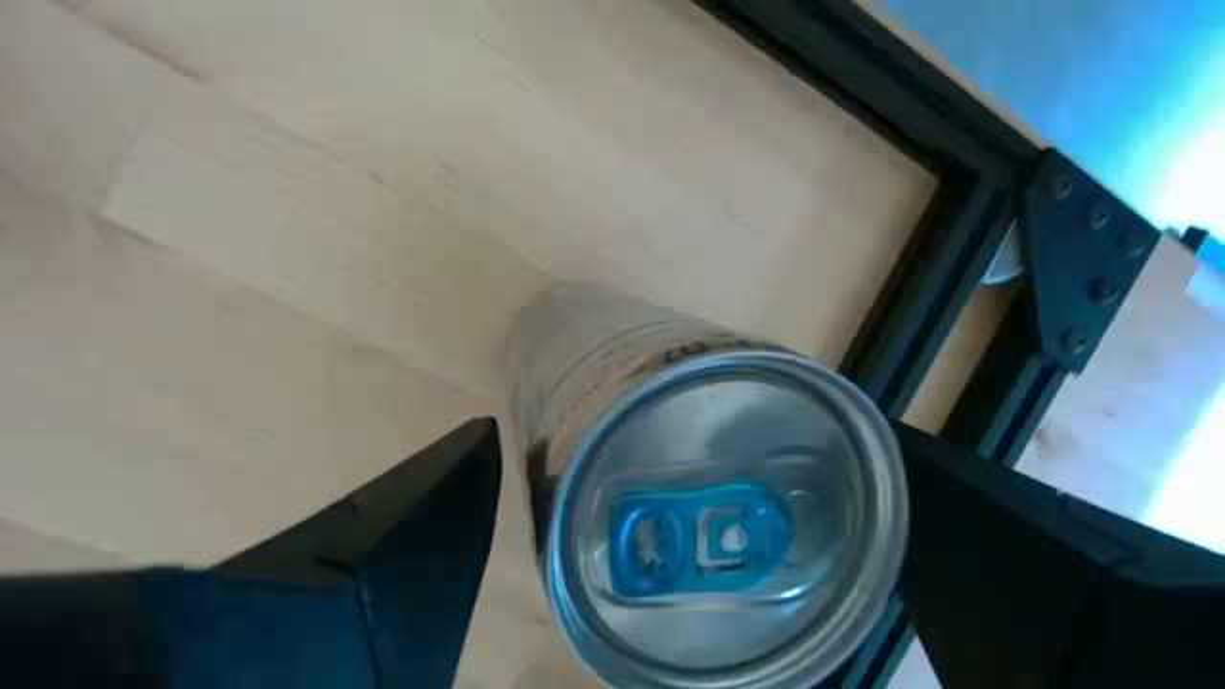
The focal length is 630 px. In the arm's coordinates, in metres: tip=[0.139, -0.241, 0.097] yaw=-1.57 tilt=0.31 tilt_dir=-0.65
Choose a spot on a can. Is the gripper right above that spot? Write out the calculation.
Can: at (718, 527)
Spot straight below the gripper: (671, 448)
Offset right in the picture ≈ 0.000 m
Offset up in the picture ≈ -0.004 m
Picture right, in the arm's axes = (cos(yaw), sin(yaw)) = (cos(-1.57), sin(-1.57)) = (0.001, -1.000)
Picture up, in the arm's axes = (-sin(yaw), cos(yaw)) = (1.000, 0.001)
Move = offset right × picture right + offset up × picture up = 0.000 × (0.001, -1.000) + (-0.004) × (1.000, 0.001) = (-0.004, 0.000) m
New position = tip + move = (0.139, -0.241) + (-0.004, 0.000) = (0.135, -0.241) m
Length of the move = √((-0.004)² + 0.000²) = 0.004 m
Lined up (within 0.02 m)? 0.004 < 0.02, so yes
